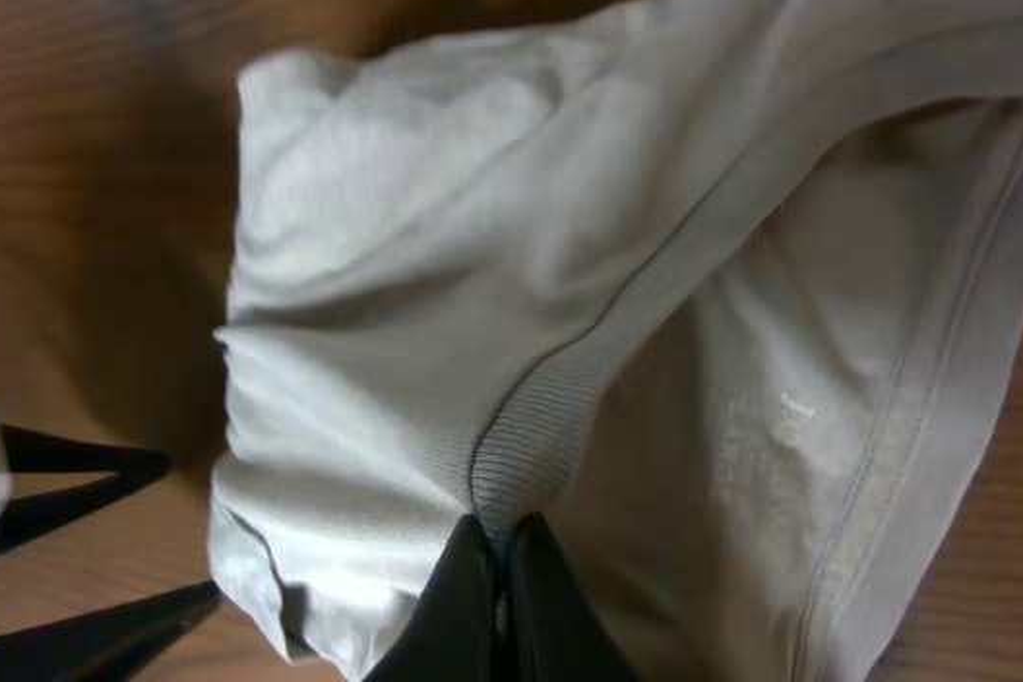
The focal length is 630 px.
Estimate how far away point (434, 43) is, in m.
0.154
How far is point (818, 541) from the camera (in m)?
0.153
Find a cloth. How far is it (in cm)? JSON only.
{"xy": [646, 237], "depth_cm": 14.6}
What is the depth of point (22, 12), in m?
0.270
